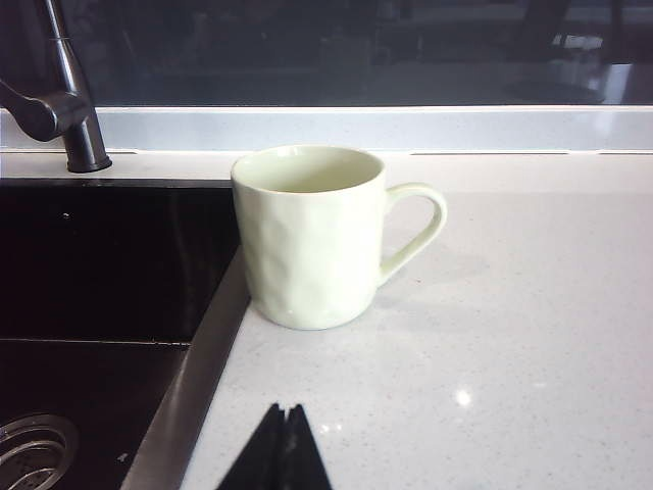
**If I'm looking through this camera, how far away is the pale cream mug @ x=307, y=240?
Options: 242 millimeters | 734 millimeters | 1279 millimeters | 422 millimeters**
242 millimeters

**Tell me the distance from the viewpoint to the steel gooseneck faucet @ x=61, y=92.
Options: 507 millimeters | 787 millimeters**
507 millimeters

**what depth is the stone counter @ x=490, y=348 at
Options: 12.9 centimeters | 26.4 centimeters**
26.4 centimeters

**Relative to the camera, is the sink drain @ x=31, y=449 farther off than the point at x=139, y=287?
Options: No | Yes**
No

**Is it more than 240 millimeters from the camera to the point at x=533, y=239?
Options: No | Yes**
Yes

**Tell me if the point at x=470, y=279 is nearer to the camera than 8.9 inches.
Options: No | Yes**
No

